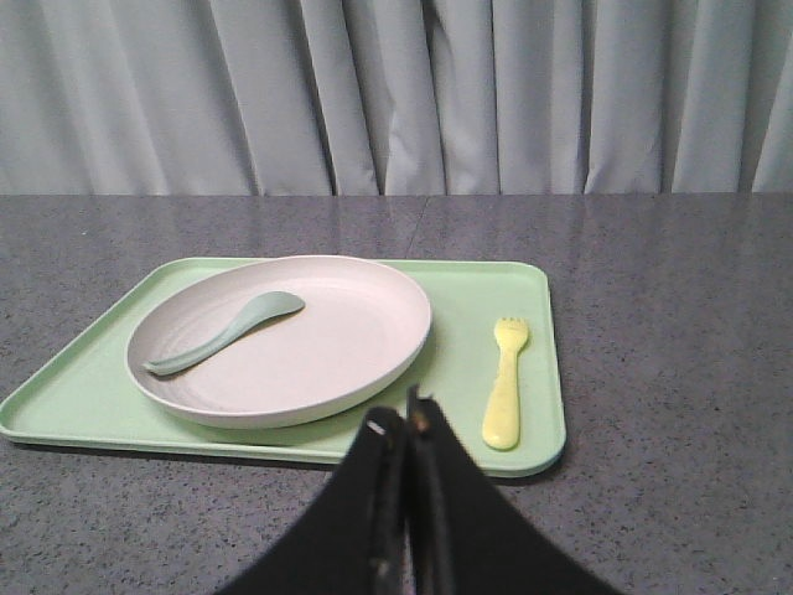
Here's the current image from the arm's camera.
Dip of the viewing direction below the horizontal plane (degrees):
29 deg
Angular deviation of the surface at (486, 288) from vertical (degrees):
90 deg
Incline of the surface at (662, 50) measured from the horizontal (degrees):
90 deg
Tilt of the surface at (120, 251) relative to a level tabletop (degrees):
0 deg
